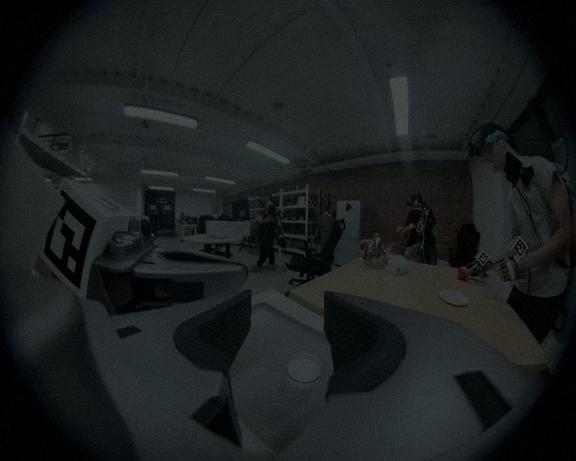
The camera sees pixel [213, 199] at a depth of 5.4 m.
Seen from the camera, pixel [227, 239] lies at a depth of 2.0 m.
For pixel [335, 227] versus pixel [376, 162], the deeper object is pixel [376, 162].
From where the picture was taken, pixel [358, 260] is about 1.0 m away.
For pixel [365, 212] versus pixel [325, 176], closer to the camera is pixel [365, 212].
